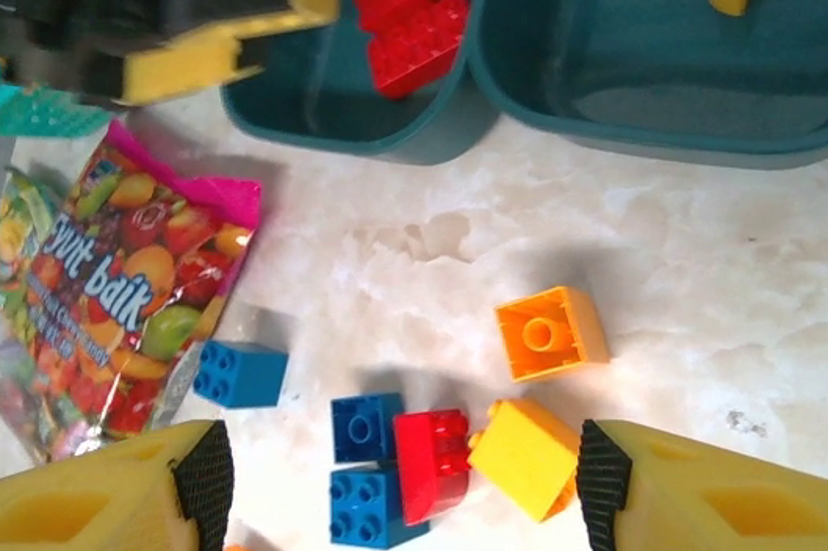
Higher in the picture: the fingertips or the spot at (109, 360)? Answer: the spot at (109, 360)
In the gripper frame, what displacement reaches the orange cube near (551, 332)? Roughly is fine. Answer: right 6 cm, down 8 cm, forward 14 cm
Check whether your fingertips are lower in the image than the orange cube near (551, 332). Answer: yes
